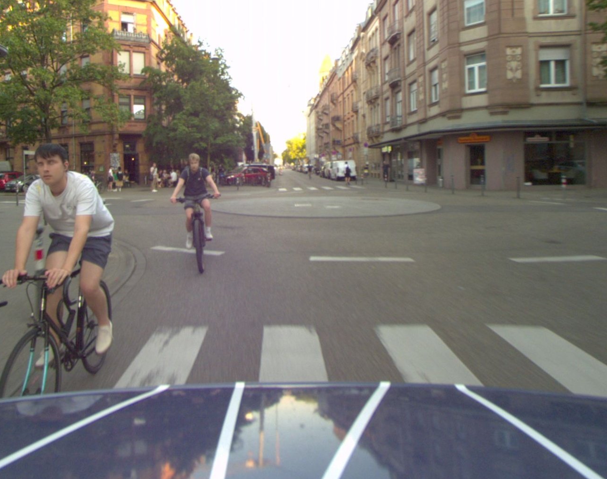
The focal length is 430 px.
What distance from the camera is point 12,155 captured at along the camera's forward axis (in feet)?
124

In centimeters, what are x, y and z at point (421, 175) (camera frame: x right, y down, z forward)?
(701, -410, 2753)

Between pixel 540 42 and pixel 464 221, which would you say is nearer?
pixel 464 221

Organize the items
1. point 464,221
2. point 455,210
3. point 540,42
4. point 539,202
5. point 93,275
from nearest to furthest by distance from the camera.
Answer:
point 93,275 → point 464,221 → point 455,210 → point 539,202 → point 540,42

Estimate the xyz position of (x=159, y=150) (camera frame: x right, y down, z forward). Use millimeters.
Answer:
(-11609, -7000, 32290)

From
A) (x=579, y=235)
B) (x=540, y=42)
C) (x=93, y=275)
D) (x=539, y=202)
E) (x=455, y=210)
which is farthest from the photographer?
(x=540, y=42)

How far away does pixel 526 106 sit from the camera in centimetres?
2199

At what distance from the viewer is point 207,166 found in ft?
115

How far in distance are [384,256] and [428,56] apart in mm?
23078

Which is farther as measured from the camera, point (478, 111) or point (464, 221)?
point (478, 111)

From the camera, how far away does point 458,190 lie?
78.8 ft

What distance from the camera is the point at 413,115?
30.4 meters

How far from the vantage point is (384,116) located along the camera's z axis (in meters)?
38.2

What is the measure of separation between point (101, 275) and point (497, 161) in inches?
905

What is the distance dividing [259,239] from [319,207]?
549 centimetres

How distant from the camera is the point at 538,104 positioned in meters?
22.1

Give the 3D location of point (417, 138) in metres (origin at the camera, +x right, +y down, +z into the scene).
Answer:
(6.73, -6.25, 26.74)

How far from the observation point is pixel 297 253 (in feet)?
25.9

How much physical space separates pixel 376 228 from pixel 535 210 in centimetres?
687

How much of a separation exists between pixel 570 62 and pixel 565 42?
3.49ft

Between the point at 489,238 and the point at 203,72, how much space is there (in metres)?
27.6

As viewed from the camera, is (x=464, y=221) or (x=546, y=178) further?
(x=546, y=178)

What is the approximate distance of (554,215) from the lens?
44.0 ft
